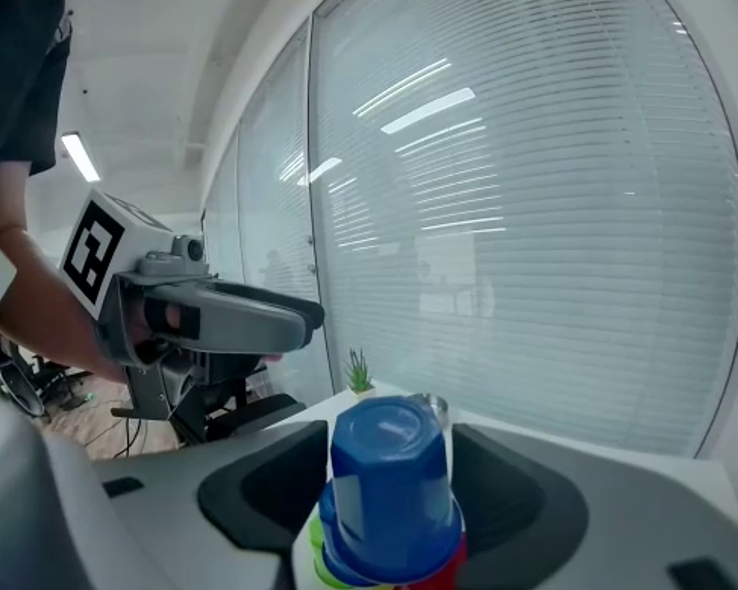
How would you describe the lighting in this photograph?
The scene is brightly lit, with white light fixtures on the ceiling and reflections of lights on the glass.

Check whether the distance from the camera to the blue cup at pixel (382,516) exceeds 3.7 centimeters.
yes

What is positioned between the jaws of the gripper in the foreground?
An upside-down blue plastic cup is between the gripper's dark jaws.

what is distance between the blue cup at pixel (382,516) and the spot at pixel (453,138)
57.4 centimeters

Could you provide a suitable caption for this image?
A wide-angle view from a gripper in a room with a glass partition and blinds, with a person operating a second gripper device nearby.

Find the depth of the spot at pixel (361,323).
71.2 centimeters

